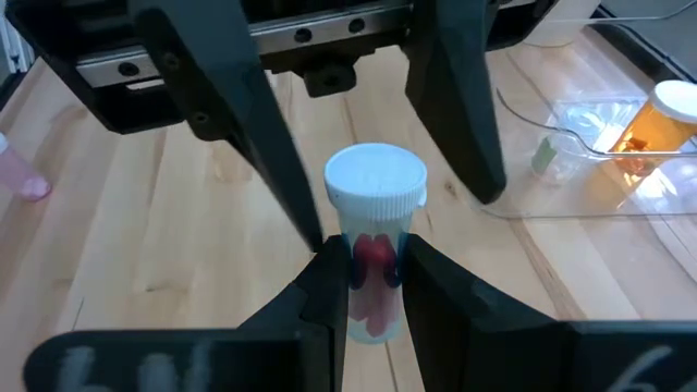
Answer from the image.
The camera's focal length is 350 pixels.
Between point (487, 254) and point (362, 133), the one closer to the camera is point (487, 254).
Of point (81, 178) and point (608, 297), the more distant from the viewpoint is point (81, 178).
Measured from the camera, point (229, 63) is 9.5 centimeters away.
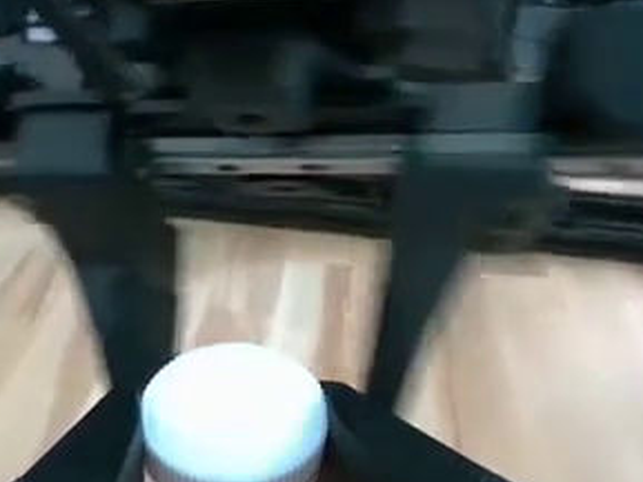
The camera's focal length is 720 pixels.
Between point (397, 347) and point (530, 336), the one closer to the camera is point (397, 347).
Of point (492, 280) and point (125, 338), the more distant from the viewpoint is point (492, 280).
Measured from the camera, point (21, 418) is 33.9 centimeters away.
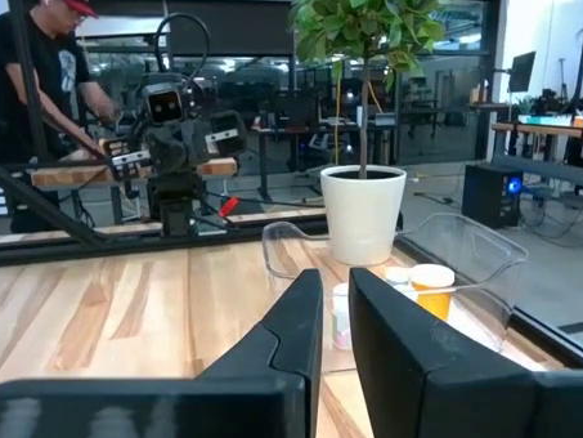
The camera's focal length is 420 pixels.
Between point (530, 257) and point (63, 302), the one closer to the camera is point (63, 302).
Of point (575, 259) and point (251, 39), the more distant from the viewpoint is point (251, 39).
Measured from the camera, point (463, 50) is 471.2 centimeters away.
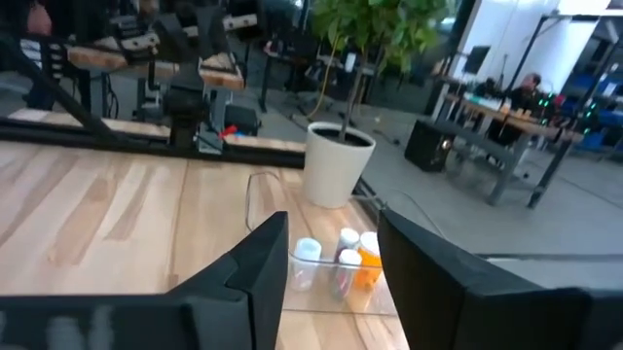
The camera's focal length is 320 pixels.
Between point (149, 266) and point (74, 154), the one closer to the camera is point (149, 266).
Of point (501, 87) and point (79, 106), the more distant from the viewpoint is point (501, 87).
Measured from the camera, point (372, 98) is 523.7 centimeters away.
